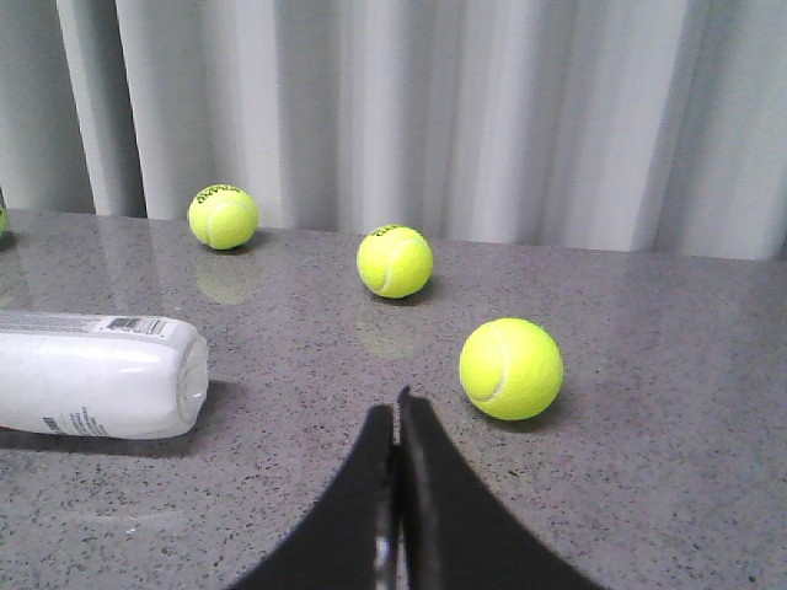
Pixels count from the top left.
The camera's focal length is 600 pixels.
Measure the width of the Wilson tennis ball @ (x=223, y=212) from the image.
Something like 6.8 cm.

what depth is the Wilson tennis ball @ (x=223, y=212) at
Approximately 60.2 cm.

